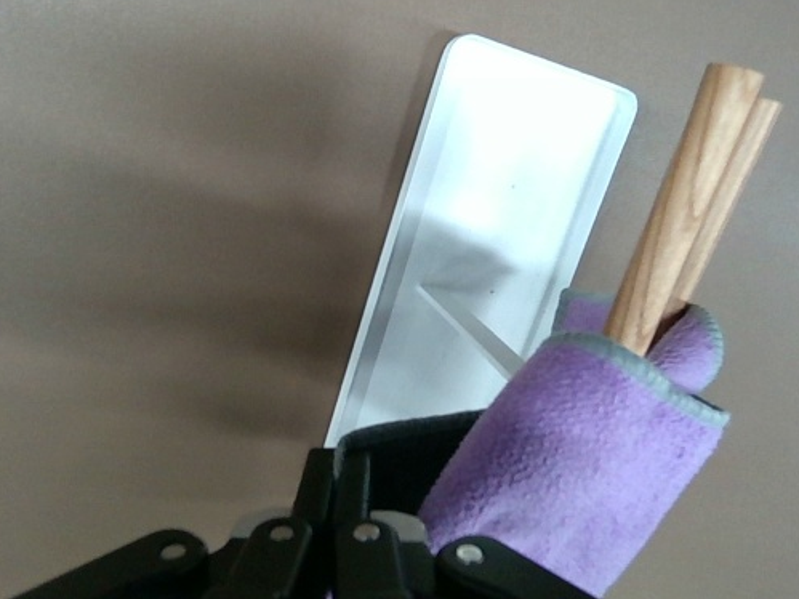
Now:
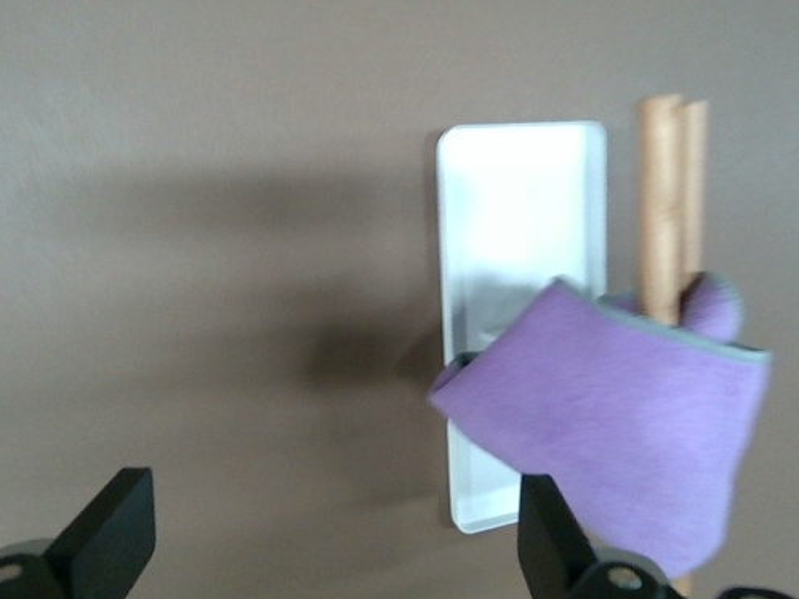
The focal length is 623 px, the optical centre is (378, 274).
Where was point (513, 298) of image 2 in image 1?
[469, 259]
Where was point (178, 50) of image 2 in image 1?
out of view
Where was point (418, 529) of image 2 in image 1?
[277, 471]
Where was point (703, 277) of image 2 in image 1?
[689, 310]
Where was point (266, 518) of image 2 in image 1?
[106, 410]
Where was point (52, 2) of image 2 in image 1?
out of view
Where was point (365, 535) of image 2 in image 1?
[216, 461]
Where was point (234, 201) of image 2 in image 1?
[173, 25]
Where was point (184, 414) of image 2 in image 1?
[37, 264]
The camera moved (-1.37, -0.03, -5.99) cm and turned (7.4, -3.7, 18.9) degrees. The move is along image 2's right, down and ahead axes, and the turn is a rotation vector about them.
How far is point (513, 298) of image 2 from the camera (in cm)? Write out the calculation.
In image 1: (469, 259)
Lens distortion: small
Corrected for the turn = (469, 259) rotated by (-7.4, 3.7, -18.9) degrees = (513, 303)
Shift in y = 303 - 298 = 5 px, too small to triangulate
Depth ≈ 37.4 cm
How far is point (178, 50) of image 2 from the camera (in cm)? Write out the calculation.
In image 1: out of view, so can't triangulate
Depth ≈ 30.2 cm
